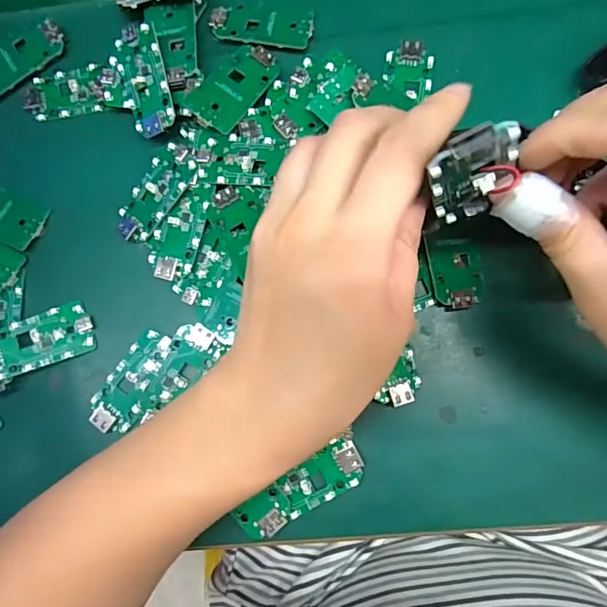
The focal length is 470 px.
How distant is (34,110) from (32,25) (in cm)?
5.6

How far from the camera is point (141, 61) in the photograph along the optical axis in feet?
0.917

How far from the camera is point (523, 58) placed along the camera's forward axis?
10.81 inches

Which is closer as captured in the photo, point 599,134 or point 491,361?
point 599,134

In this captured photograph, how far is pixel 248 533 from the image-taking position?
0.251 metres

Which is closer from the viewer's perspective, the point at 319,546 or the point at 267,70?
the point at 267,70

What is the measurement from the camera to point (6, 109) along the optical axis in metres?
0.306

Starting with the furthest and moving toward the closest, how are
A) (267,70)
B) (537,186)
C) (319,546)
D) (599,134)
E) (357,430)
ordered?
(319,546) > (267,70) > (357,430) > (537,186) > (599,134)

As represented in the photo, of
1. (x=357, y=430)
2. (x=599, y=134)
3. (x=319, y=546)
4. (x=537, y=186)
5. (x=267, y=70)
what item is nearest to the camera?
(x=599, y=134)

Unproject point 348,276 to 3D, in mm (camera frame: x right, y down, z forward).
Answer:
(14, -9, 148)

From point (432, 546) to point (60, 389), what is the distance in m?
0.290

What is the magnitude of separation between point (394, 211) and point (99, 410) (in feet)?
0.699

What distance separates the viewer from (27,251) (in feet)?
0.954

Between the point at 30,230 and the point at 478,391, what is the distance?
0.286 metres

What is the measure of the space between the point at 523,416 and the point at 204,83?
267 millimetres

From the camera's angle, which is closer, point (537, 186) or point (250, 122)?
point (537, 186)

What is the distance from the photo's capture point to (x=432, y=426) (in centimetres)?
26.2

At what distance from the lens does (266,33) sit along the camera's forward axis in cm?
29.1

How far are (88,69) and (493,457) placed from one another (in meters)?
0.344

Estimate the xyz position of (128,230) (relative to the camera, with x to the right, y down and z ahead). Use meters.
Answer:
(-0.106, -0.044, 0.282)

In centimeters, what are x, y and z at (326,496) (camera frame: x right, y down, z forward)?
(1.3, 10.5, 25.5)

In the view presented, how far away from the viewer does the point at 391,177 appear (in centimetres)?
15.0

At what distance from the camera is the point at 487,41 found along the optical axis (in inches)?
11.00
